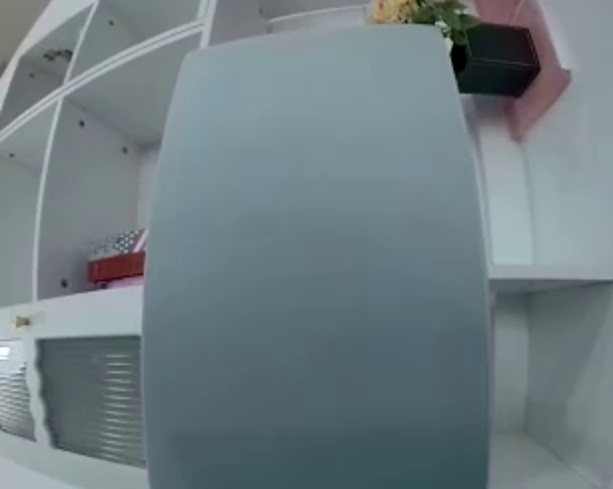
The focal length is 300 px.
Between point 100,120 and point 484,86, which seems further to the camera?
point 100,120

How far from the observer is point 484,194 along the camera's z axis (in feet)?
1.71

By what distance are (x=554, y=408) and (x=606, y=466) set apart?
13.1 cm

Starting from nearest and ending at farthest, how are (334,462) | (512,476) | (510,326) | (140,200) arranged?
(334,462)
(512,476)
(510,326)
(140,200)

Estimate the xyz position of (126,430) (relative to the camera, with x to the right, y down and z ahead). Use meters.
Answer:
(-0.251, 0.230, 0.325)

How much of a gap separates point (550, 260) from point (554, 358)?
163 mm

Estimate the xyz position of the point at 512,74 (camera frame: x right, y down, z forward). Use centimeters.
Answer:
(31.2, -29.3, 42.0)

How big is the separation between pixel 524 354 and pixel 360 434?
1.823ft

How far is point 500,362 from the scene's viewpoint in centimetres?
43.9

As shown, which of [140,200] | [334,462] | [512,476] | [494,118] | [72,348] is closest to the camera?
[334,462]

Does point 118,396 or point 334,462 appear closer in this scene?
point 334,462

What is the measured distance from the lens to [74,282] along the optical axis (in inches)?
19.83

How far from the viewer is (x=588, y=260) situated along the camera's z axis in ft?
1.04

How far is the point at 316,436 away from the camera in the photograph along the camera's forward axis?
4.5 centimetres

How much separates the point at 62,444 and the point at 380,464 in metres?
0.58

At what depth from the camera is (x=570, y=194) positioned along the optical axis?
0.36 metres

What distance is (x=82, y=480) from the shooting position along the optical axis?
0.32 metres

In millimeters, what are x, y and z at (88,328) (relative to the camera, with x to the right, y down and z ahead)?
(-302, 97, 363)

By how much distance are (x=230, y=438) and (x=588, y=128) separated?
51.2 centimetres

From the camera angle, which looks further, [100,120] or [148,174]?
[148,174]

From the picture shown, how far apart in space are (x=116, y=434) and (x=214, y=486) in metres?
0.43

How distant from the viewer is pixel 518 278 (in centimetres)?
27.3

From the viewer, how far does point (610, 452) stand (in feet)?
0.63
